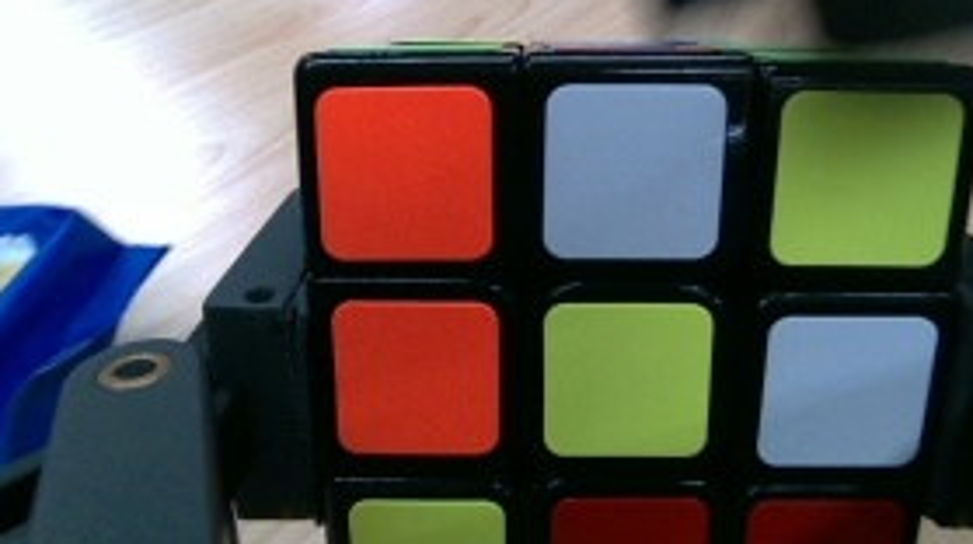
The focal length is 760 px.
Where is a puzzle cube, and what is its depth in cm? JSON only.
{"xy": [632, 333], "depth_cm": 7.4}
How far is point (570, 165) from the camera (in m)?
0.072
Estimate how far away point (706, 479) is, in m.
0.077
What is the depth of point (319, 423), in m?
0.077
